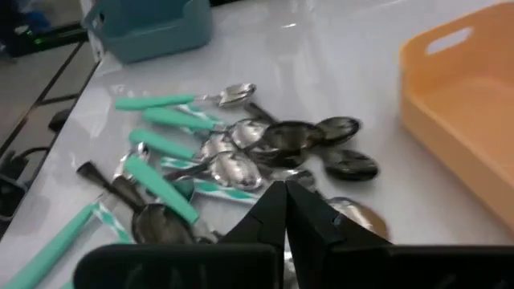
Input: Which way should the gripper drift, right or left, to bump into the thick teal-green handle at (125, 103)?
[A] left [B] right
Output: A
Input: If one arm comes in from the left edge of the photo and another from the right, which arm is farther from the teal handle at (140, 169), left or right?
[A] left [B] right
Output: B
Input: If the robot collected items in top-down order as shown in the photo, which of the thick teal-green handle at (125, 103) or the teal handle at (140, 169) would be collected earlier?
[A] the teal handle [B] the thick teal-green handle
Output: B
Input: Which way should the gripper drift, right or left, to steer clear of the thick teal-green handle at (125, 103)?
[A] right [B] left
Output: A
Input: Would pulling the orange rectangular tray at (458, 79) to the right bring it closer to the centre of the photo?
[A] no [B] yes
Output: A
